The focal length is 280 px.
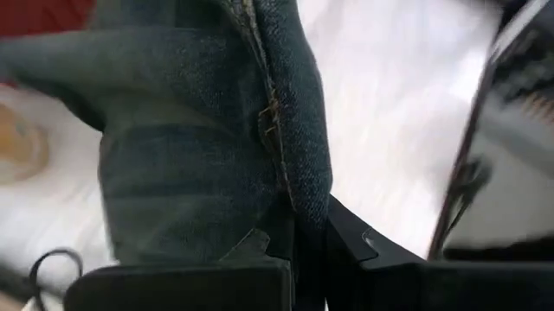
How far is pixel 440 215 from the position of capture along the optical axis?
0.484m

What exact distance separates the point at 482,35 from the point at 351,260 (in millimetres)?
812

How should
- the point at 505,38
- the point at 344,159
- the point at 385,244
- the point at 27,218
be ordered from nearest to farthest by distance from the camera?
the point at 385,244
the point at 27,218
the point at 344,159
the point at 505,38

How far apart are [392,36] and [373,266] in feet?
2.045

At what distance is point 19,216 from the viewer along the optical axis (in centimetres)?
32.4

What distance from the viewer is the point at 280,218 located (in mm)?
81

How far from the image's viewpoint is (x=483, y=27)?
66.1 centimetres

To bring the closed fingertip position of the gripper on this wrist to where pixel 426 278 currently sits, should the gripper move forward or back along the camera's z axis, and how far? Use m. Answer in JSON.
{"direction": "back", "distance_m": 0.075}

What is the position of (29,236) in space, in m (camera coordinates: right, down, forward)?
(-0.290, 0.090, 0.322)

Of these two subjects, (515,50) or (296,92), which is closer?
(296,92)

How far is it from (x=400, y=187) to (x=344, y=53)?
26.4cm

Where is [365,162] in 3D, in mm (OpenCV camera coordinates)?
(145, 7, 472)

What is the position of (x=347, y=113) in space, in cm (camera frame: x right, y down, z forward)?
(11.9, -7.9, 48.9)

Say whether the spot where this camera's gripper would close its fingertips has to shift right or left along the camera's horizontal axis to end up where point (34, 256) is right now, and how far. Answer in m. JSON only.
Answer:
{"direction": "left", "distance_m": 0.291}

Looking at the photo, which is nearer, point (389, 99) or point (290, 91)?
point (290, 91)

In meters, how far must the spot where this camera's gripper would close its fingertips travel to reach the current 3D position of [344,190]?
0.353

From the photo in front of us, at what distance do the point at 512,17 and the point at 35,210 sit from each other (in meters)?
1.011

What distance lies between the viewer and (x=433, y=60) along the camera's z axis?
23.04 inches

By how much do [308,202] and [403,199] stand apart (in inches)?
17.17

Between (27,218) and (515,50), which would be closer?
(27,218)

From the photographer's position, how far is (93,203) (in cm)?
34.8

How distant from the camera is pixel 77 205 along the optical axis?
34.3 cm

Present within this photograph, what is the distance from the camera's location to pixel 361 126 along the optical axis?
48.9 cm

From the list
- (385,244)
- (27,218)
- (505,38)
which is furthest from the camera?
(505,38)

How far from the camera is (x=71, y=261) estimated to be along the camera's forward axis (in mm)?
326

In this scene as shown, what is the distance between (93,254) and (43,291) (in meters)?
0.059

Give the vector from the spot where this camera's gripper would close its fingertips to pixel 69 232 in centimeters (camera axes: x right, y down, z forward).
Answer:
(-26.2, 7.0, 22.4)
